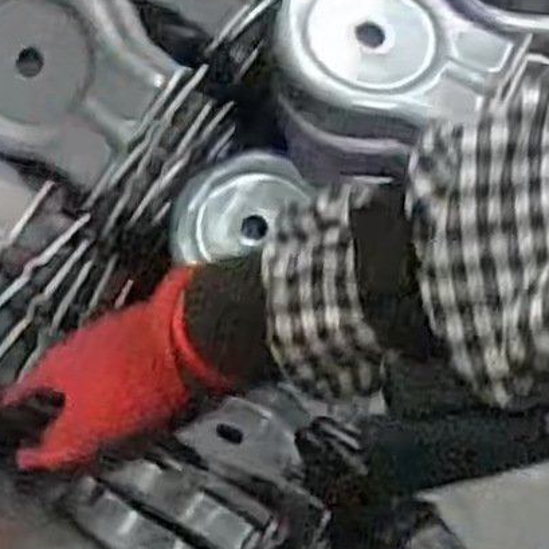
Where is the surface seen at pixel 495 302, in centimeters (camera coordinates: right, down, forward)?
(6.5, 0.8, 28.8)

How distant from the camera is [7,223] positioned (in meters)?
0.482

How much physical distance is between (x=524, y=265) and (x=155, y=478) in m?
0.265

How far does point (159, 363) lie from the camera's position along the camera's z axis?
0.376 meters

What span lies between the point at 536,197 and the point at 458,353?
0.169 ft

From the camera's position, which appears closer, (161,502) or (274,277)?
(274,277)

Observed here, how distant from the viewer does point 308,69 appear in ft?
1.623

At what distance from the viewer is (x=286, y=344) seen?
33.6 cm

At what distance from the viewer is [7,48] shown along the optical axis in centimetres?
51.3

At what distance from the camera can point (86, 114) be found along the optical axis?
50.0cm

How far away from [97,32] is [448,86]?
18.5 centimetres

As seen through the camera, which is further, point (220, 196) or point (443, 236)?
point (220, 196)

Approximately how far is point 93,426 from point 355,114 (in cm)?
21.0

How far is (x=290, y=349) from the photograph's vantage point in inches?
13.30

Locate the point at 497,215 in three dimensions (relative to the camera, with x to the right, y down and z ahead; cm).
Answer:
(6.5, -1.7, 28.5)

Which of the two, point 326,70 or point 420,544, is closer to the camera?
point 420,544

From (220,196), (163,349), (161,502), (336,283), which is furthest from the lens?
(220,196)

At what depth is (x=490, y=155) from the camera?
0.925 feet

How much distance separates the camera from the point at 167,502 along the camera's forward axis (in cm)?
48.6

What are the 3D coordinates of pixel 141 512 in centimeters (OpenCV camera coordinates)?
(-6.5, 11.6, 48.3)

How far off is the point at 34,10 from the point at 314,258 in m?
0.259

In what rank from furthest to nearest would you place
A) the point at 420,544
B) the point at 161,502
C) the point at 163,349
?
the point at 161,502 > the point at 420,544 > the point at 163,349

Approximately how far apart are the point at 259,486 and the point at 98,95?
21.6 centimetres
